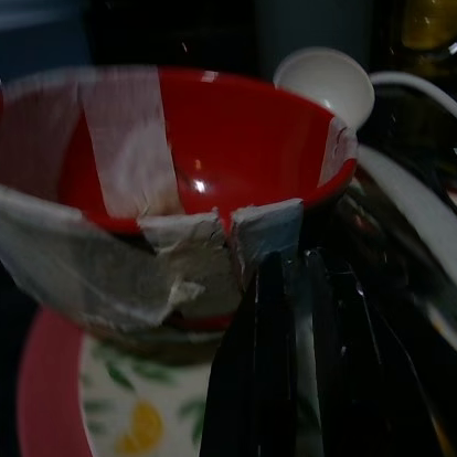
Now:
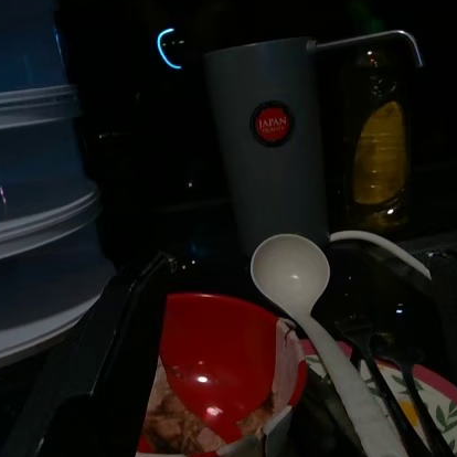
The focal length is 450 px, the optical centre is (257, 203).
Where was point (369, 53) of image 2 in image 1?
out of view
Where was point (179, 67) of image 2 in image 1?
out of view
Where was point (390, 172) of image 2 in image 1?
[451, 7]
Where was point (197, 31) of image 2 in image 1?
out of view
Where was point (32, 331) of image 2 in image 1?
hidden
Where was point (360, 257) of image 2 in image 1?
[405, 101]
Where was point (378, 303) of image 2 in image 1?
[430, 143]
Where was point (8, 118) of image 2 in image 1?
out of view
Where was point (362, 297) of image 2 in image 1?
[410, 137]
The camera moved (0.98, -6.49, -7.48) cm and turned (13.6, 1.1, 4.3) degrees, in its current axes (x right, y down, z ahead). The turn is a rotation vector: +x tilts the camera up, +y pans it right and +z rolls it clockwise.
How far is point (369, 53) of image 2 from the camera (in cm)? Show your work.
Match in image 1: out of view, so can't triangulate
Depth ≈ 54.3 cm
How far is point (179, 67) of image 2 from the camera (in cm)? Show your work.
Match in image 1: out of view, so can't triangulate
Depth ≈ 56.2 cm
